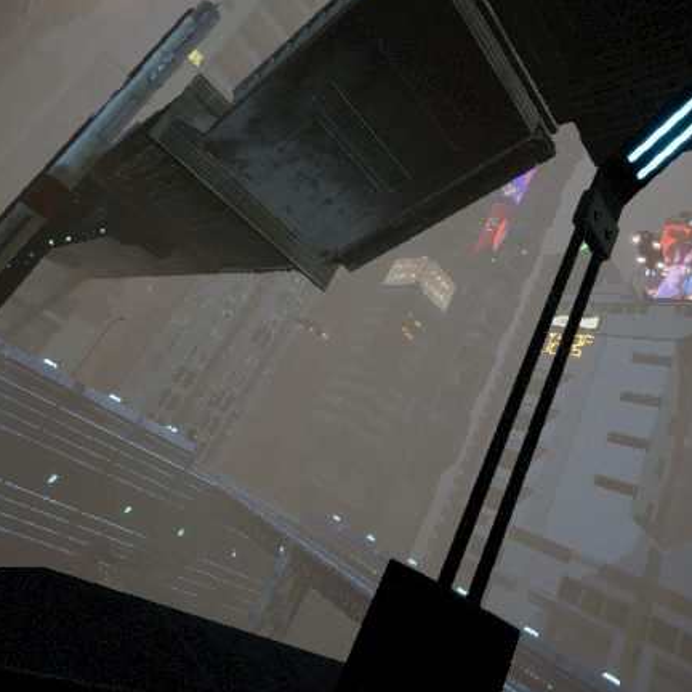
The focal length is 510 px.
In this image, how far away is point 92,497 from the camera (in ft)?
139

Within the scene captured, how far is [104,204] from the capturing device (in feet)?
51.8

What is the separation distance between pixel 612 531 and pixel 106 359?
69087 millimetres

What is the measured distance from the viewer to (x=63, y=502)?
135 ft

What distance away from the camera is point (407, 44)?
29.6ft

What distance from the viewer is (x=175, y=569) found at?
47045 mm

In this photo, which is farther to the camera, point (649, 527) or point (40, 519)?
point (649, 527)

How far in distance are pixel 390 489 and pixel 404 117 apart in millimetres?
74734

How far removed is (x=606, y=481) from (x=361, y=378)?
3568 cm

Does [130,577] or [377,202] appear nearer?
[377,202]

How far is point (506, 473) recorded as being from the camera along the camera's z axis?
248 ft

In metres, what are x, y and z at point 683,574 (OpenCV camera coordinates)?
(35.46, 23.64, 56.35)

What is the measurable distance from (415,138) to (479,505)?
9.18 m

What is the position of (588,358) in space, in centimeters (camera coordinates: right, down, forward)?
(3588, 143, 7605)

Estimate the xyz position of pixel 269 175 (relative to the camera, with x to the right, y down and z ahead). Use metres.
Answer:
(-1.74, -3.93, 11.39)

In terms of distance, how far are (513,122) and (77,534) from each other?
1737 inches

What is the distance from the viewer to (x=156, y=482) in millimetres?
45109

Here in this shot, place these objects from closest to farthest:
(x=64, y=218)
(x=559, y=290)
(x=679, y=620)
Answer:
(x=559, y=290)
(x=64, y=218)
(x=679, y=620)

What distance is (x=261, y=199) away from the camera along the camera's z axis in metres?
11.9

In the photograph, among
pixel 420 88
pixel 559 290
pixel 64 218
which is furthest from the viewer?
pixel 64 218

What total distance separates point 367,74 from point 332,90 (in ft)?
2.53

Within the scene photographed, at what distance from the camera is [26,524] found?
3939cm

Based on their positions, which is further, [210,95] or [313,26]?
[210,95]
